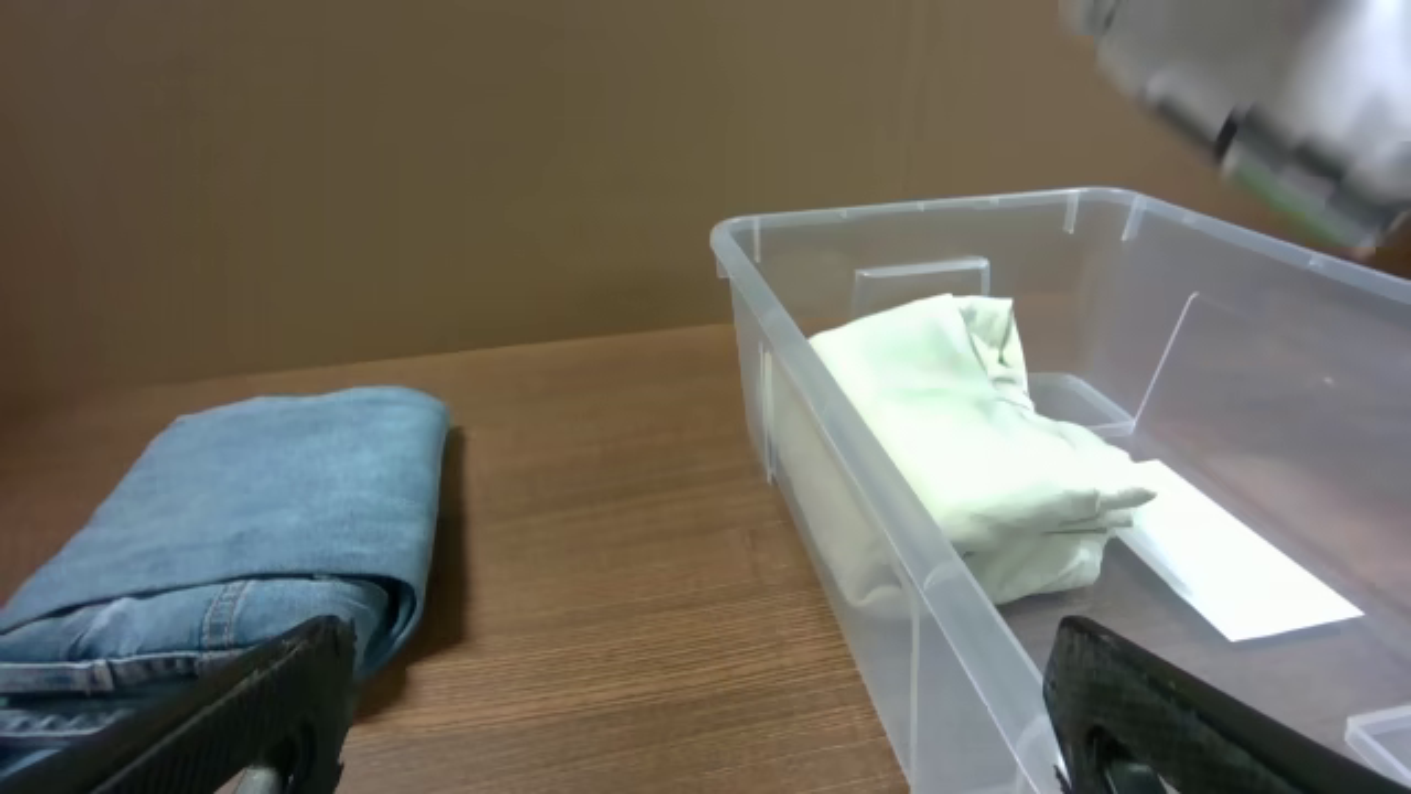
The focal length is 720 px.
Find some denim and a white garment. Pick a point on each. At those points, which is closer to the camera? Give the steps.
Denim: at (261, 528), depth ≈ 33.3 cm
White garment: at (1026, 486), depth ≈ 28.8 cm
Depths: 28.8 < 33.3
Closer to the camera: white garment
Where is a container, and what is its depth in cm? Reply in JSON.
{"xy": [1218, 340], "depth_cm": 39.3}
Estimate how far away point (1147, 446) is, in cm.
43.2
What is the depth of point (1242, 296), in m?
0.374
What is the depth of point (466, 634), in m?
0.329
